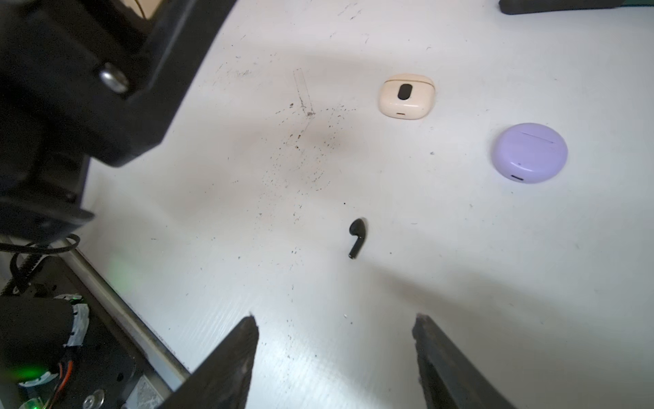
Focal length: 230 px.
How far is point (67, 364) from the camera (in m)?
0.20
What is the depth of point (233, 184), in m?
0.26
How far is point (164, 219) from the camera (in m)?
0.27
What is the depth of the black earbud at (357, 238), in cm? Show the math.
True size ≈ 2.9 cm
Endpoints: (357, 219), (357, 254)
Size in pixels = 254 − 219 = 35 px
Depth = focal length × true size ÷ size in pixels = 230 × 2.9 ÷ 35 = 19.1 cm
